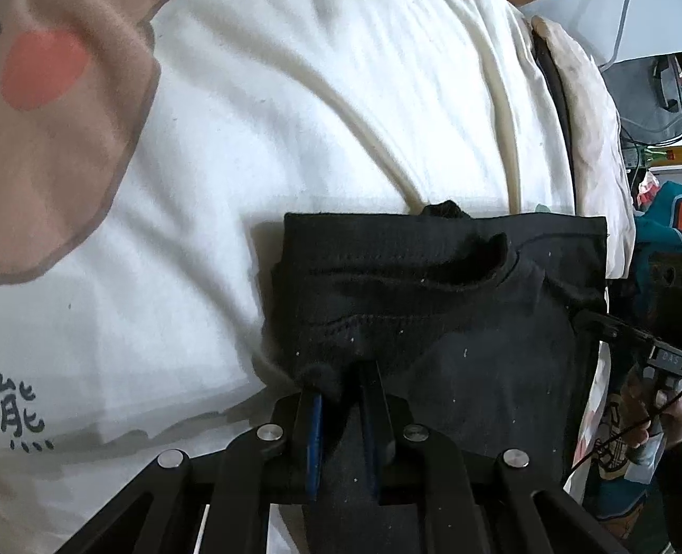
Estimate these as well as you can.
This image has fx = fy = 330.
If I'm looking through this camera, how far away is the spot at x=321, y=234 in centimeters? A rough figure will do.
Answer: Roughly 10cm from the viewpoint.
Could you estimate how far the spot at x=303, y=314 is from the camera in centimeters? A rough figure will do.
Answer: Around 10cm.
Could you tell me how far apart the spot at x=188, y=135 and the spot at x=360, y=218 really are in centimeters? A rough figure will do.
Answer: Approximately 6cm.
